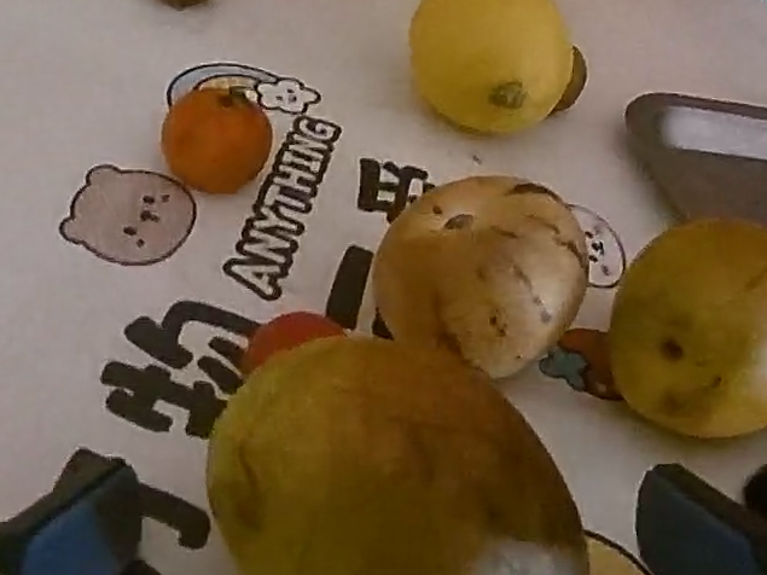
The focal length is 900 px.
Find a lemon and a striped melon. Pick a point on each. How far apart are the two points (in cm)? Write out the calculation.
Lemon: pixel (489, 50), depth ~ 27.3 cm
Striped melon: pixel (486, 272), depth ~ 18.5 cm
Difference across the image ~ 6.9 cm
Depth difference = 27.3 - 18.5 = 8.8 cm
Distance = sqrt(difference across the image**2 + depth difference**2) = sqrt(6.9**2 + 8.8**2) = 11.2 cm
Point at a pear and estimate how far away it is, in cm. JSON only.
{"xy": [394, 501], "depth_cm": 12.1}
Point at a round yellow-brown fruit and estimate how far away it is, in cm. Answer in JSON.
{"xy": [714, 325], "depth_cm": 19.4}
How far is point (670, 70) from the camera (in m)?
0.41
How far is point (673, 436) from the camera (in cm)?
21.8
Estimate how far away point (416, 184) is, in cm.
27.1
